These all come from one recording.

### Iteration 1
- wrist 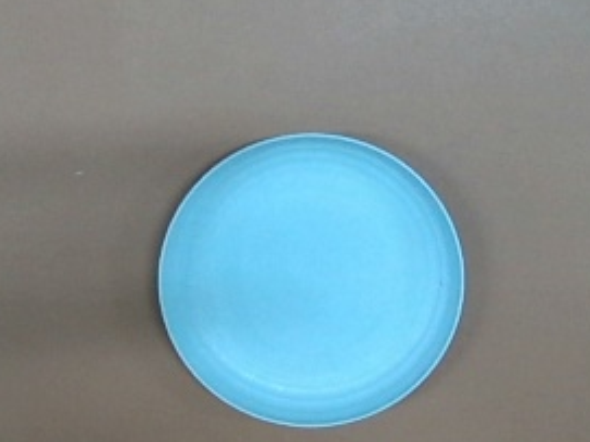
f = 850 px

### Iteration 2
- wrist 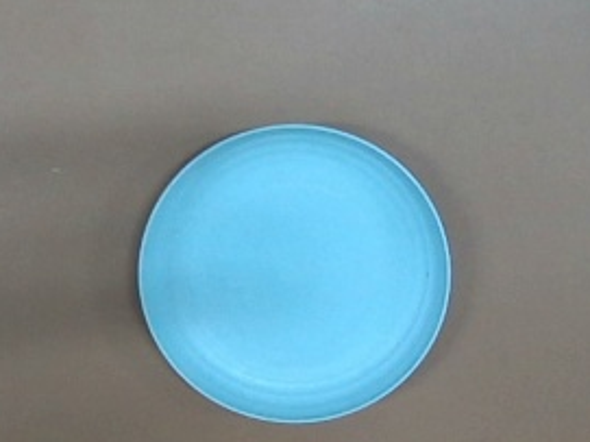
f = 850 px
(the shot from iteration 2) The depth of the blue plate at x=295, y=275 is 56.1 centimeters.
